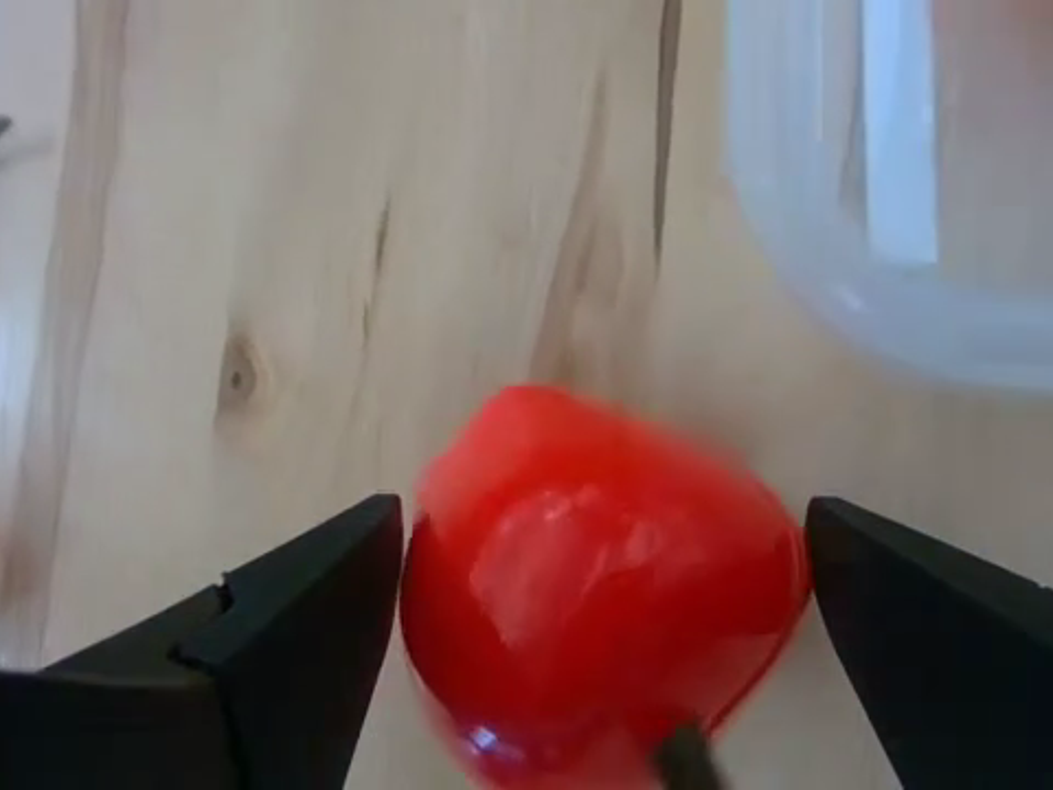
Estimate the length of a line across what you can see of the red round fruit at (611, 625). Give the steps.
Physical size ≈ 4.9 cm
Opposite edges: (416, 519), (741, 696)
Size in the image = √((741 − 416)² + (696 − 519)²) = 370 px
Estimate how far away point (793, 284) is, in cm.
13.3
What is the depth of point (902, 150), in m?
0.132
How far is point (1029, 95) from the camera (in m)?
0.130
